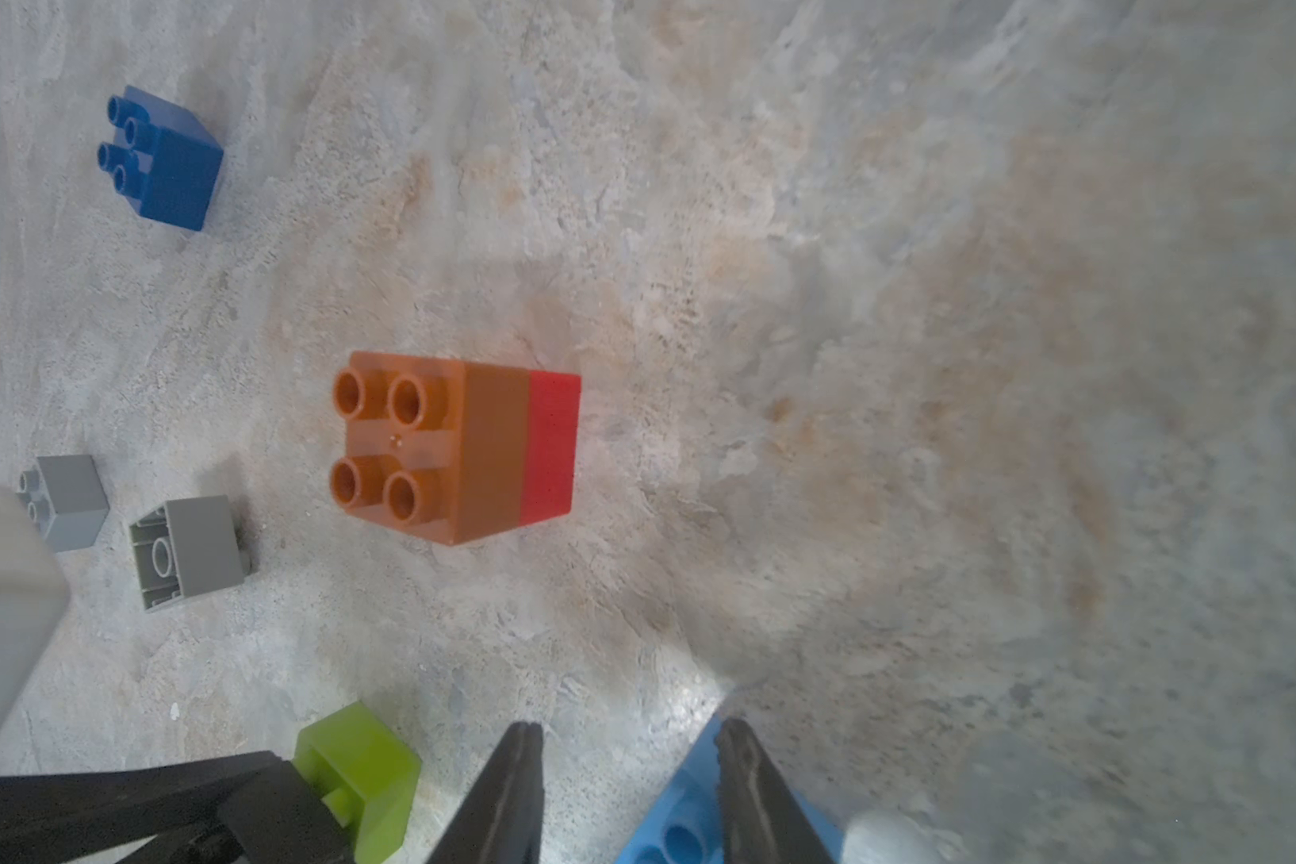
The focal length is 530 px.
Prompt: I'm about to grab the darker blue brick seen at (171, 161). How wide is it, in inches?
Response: 1.7

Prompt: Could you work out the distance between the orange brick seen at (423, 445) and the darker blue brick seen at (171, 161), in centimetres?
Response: 18.2

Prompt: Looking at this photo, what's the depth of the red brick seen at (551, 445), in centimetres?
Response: 12.1

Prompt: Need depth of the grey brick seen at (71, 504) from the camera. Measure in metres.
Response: 0.255

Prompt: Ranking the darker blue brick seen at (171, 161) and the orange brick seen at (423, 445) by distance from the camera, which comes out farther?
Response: darker blue brick

